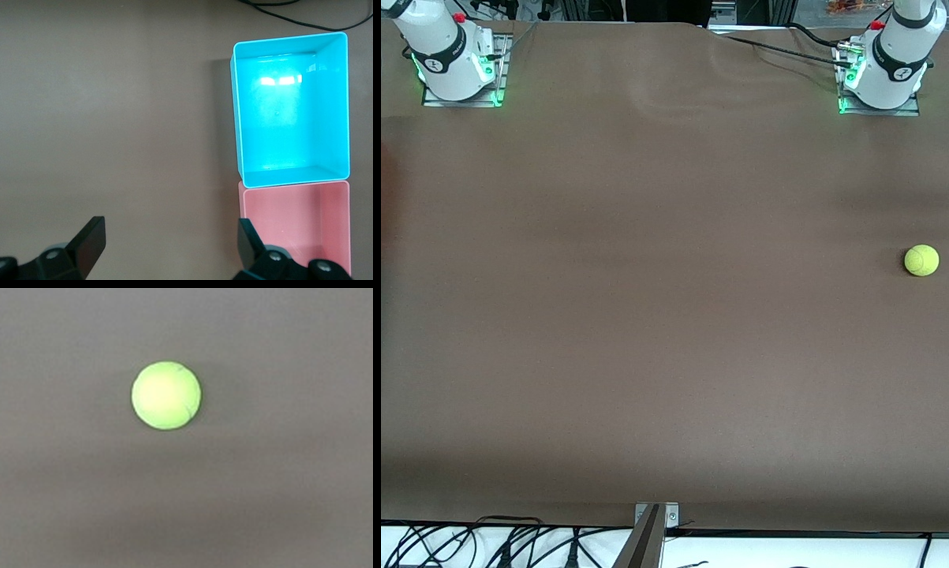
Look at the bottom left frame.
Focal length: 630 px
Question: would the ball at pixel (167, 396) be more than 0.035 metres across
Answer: Yes

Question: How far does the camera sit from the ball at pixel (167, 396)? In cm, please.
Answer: 59.0

